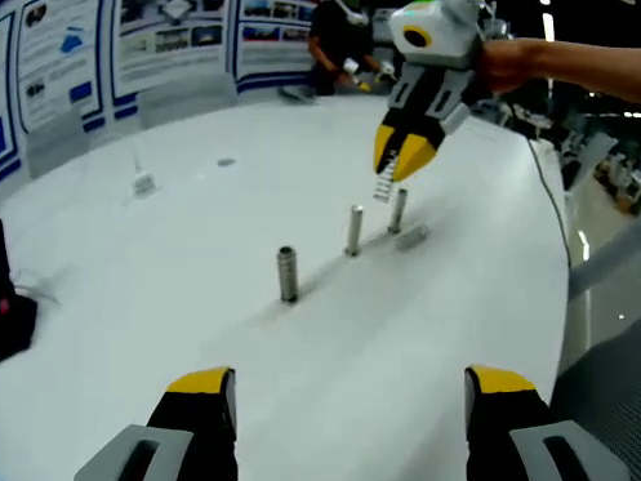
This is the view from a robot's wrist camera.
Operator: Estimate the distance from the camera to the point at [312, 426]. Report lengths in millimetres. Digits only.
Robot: 154
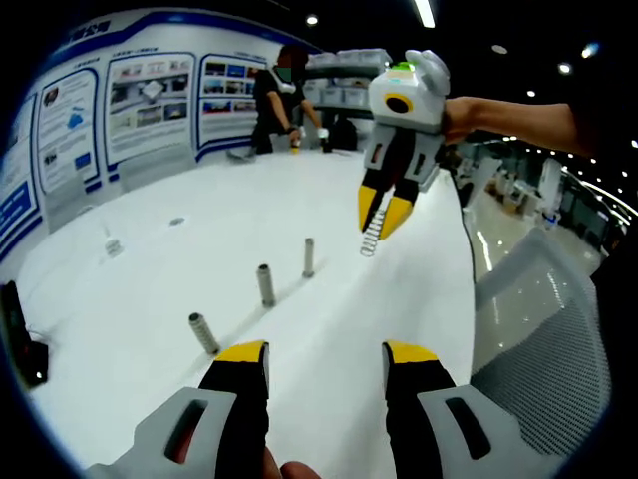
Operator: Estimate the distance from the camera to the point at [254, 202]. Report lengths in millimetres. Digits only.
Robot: 522
